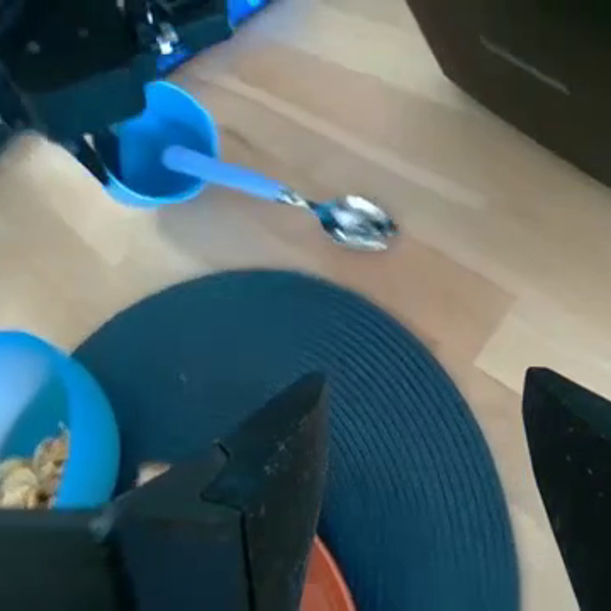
**If the light-blue cup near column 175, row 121 were moved to the opposite side of the gripper, would it then be to the right of the gripper from the camera's view?**
yes

**If something struck the light-blue cup on its right as seen in the photo, would the light-blue cup move toward the edge or the middle of the frame?**
the edge

